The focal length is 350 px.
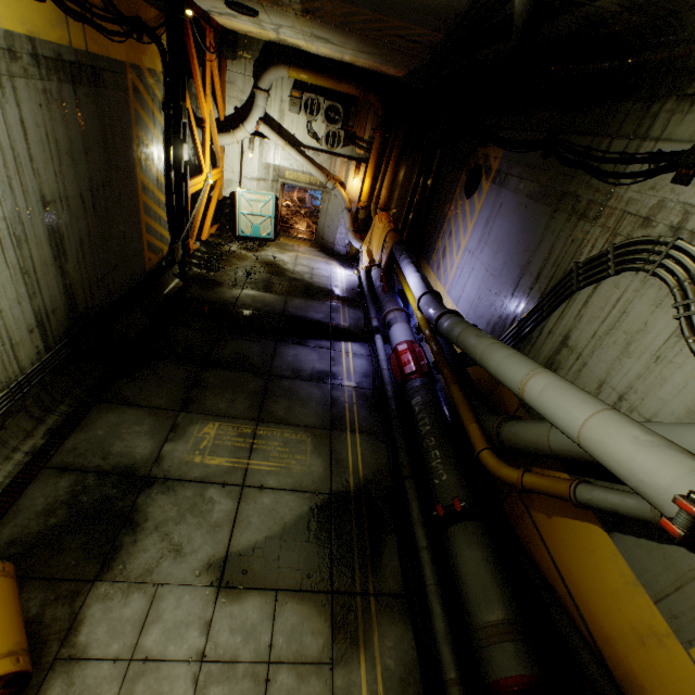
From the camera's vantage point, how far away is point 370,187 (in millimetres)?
15172

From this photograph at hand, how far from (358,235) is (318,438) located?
38.4ft

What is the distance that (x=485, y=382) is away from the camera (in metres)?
7.25

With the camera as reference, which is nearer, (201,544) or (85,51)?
(201,544)

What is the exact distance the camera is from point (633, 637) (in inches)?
147

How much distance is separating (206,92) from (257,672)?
48.9 ft

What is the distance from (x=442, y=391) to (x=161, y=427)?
6.44 m

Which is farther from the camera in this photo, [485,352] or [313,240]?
[313,240]

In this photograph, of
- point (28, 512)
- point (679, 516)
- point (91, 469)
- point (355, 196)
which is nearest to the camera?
point (679, 516)

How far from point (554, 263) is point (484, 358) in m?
2.21

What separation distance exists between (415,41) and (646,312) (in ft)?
25.3

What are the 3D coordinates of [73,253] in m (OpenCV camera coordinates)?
(-4.92, -1.69, 6.23)

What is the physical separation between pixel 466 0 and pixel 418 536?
8005 millimetres

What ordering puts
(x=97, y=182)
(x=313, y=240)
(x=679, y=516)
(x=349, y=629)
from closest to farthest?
(x=679, y=516), (x=349, y=629), (x=97, y=182), (x=313, y=240)

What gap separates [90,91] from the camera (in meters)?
6.01

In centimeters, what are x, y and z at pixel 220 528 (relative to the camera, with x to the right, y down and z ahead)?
(-188, 268, 516)

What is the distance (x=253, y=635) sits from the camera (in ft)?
13.8

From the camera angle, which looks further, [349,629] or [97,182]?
[97,182]

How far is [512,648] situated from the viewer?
13.2 feet

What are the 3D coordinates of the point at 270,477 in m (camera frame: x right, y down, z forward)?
(-1.33, 2.26, 6.04)

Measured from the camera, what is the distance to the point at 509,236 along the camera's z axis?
7.24 meters

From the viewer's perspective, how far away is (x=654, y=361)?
397 centimetres

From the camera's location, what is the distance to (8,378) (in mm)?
5227
